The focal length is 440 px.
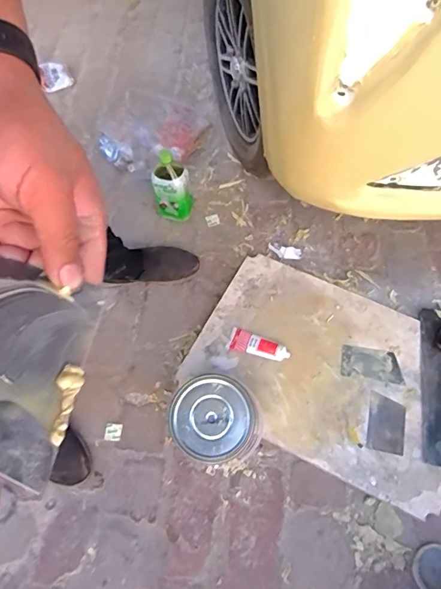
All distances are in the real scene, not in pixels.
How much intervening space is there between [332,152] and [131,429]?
2.231 ft

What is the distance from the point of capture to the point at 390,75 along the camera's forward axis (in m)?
0.636

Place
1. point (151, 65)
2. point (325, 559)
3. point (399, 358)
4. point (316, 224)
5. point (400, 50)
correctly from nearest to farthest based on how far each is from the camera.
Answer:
1. point (400, 50)
2. point (325, 559)
3. point (399, 358)
4. point (316, 224)
5. point (151, 65)

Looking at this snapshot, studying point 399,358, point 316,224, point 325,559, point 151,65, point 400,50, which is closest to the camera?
point 400,50

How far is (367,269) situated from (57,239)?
3.181ft

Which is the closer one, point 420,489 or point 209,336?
point 420,489

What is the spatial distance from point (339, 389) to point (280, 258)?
13.92 inches

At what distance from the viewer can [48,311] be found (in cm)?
25.8

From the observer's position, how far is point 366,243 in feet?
3.708

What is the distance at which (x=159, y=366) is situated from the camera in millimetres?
1005

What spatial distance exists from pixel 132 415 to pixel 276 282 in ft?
1.487

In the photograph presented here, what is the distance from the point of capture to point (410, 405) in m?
0.920

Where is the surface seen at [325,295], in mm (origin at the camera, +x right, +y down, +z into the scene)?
(249, 2, 1045)

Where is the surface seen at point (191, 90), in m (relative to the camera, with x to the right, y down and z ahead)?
(-0.096, -0.677, 1.462)

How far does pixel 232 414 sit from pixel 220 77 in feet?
3.053

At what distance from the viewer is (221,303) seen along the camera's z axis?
1052 millimetres

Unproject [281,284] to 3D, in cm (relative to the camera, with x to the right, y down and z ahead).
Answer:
(14.9, -2.5, 106.7)

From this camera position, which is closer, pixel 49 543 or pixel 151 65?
pixel 49 543

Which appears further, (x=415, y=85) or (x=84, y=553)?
(x=84, y=553)

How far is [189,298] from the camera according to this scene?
3.570 feet

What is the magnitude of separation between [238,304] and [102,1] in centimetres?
154.7

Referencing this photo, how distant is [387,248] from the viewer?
113.2 centimetres

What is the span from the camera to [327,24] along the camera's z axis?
603mm
